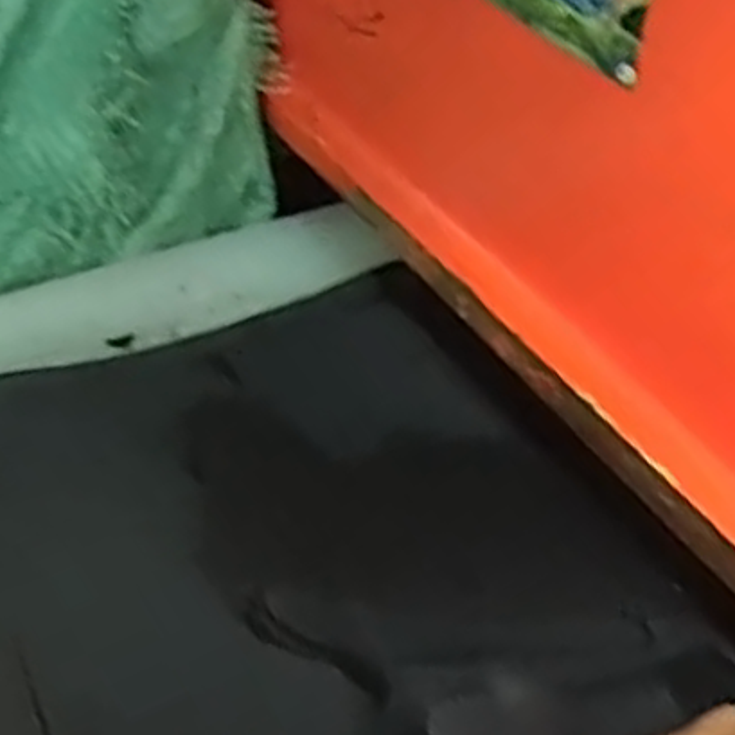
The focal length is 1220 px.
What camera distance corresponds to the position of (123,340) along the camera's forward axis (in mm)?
724

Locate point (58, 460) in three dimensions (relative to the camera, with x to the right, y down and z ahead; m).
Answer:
(-0.164, 0.050, 0.638)

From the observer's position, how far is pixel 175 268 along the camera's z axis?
77.3 centimetres

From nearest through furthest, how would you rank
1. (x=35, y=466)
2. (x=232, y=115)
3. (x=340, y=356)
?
(x=35, y=466) < (x=340, y=356) < (x=232, y=115)

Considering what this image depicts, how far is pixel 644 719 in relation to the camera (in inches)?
19.95

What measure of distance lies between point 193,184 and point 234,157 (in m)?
0.037

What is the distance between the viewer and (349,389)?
68.8 cm

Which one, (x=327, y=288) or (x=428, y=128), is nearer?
(x=428, y=128)

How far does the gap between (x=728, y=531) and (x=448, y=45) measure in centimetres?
28.8

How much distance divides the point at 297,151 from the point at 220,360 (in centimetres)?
18.1

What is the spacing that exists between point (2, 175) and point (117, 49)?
120mm

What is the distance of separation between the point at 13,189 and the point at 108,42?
12.0cm

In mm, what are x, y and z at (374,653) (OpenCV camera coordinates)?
(3, 124, 527)

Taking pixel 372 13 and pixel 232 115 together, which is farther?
pixel 232 115

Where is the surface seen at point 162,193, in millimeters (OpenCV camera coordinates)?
(-134, -113, 791)

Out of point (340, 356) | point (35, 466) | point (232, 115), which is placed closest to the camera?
point (35, 466)

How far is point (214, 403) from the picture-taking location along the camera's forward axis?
67.4 cm

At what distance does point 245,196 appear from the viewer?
2.737 feet

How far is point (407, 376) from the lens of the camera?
698 mm

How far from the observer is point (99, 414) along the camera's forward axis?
661mm

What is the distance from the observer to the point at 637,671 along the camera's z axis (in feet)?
1.742

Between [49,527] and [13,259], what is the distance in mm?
262
